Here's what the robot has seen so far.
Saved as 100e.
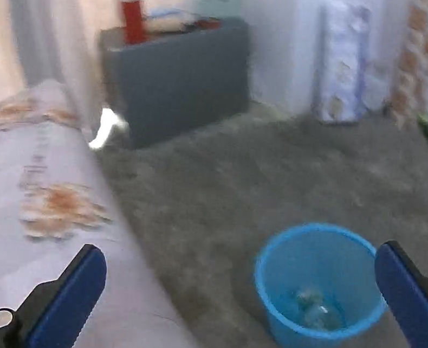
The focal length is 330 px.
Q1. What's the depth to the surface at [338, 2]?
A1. 1025 millimetres.

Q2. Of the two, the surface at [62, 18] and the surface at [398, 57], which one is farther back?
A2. The surface at [398, 57].

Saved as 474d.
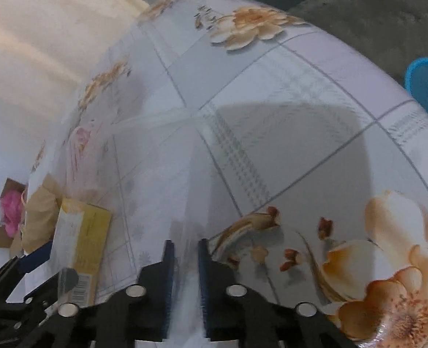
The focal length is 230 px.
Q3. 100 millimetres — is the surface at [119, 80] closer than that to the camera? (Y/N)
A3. N.

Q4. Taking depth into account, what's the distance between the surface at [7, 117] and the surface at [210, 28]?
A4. 1188 millimetres.

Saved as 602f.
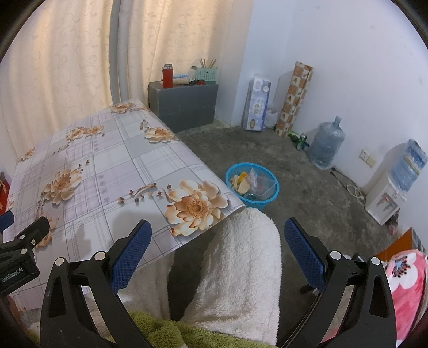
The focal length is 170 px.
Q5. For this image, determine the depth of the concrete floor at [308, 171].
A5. 1058 millimetres.

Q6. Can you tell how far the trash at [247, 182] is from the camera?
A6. 684 millimetres.

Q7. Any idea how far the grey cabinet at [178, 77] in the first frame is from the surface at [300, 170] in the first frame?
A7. 510 millimetres.

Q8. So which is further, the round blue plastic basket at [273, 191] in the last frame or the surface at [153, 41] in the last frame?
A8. The surface at [153, 41] in the last frame.

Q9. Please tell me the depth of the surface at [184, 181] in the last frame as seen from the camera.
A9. 259 millimetres.

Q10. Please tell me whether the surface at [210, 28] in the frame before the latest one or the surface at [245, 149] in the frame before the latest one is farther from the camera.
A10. The surface at [210, 28] in the frame before the latest one.

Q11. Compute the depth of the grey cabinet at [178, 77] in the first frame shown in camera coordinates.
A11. 1119 millimetres.

